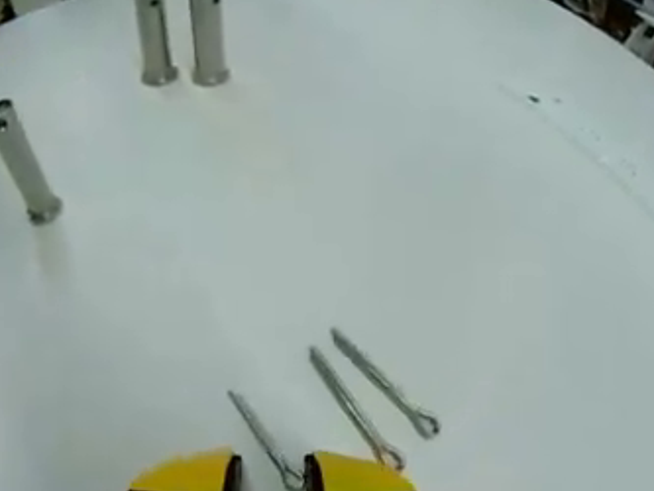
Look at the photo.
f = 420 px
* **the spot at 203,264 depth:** 16.1 cm
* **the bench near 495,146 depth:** 24.5 cm
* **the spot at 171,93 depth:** 24.0 cm
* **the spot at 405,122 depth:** 24.5 cm
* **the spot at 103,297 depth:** 14.4 cm
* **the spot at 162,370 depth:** 13.0 cm
